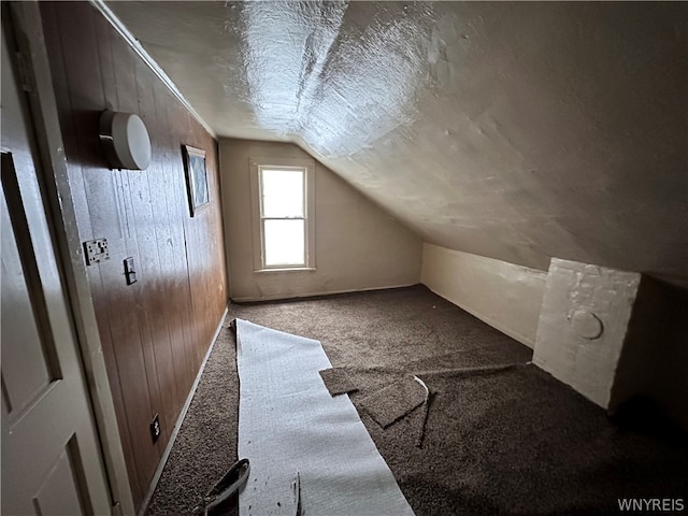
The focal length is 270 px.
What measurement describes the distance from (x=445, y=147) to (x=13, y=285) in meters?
1.71

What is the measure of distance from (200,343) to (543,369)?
2.67 metres

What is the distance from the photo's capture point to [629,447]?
1428 mm

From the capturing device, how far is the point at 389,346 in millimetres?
2475

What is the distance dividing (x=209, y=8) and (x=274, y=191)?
254 centimetres

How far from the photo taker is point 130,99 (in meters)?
1.18

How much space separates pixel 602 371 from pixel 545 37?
6.41 feet

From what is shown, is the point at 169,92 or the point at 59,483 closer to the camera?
the point at 59,483

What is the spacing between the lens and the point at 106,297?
97 centimetres

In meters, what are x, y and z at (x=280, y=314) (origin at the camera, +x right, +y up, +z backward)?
(-0.75, -0.66, -3.15)

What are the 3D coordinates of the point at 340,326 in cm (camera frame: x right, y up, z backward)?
(-4, -73, -287)

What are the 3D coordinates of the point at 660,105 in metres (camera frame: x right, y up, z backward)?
(0.86, 0.41, -0.73)

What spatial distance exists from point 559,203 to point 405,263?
2730mm

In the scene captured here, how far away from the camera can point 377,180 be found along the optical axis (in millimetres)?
2615

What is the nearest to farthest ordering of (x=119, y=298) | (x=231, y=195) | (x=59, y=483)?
(x=59, y=483)
(x=119, y=298)
(x=231, y=195)

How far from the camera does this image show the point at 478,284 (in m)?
3.06

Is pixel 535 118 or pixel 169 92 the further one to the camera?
pixel 169 92

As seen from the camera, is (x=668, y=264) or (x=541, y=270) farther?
(x=541, y=270)

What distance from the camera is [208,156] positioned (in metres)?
2.54

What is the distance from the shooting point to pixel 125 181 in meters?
1.11

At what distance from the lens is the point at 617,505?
116 cm

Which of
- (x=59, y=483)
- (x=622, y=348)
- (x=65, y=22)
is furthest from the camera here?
(x=622, y=348)

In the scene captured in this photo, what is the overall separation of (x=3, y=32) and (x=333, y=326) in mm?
2666
